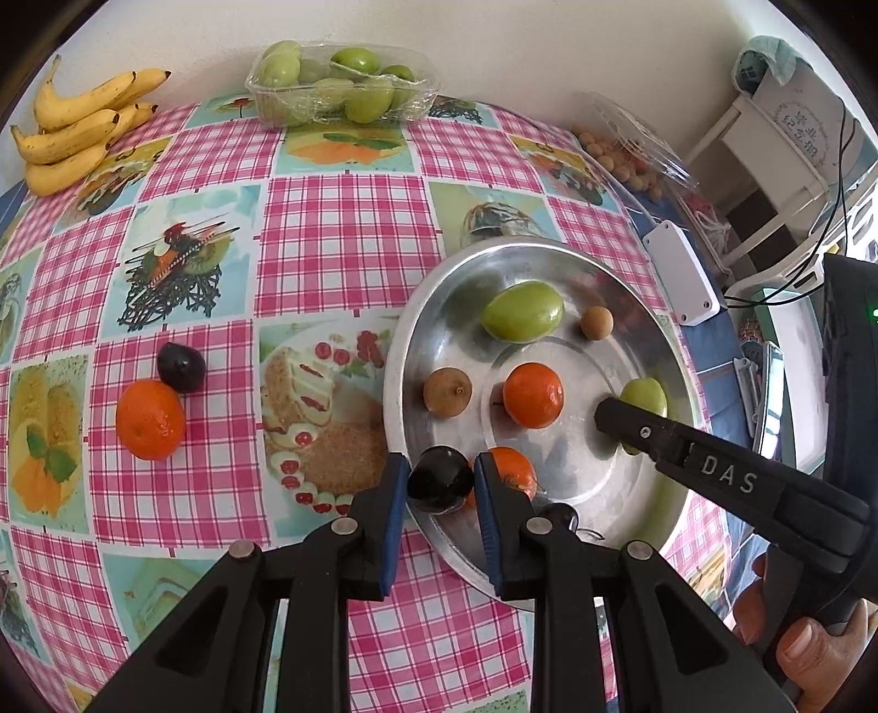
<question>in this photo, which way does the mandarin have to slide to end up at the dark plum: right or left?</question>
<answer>Right</answer>
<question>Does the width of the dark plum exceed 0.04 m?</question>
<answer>No</answer>
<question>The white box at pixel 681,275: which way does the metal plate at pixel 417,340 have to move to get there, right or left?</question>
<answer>Right</answer>
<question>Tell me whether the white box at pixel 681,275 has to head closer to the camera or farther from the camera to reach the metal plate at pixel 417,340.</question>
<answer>Closer</answer>
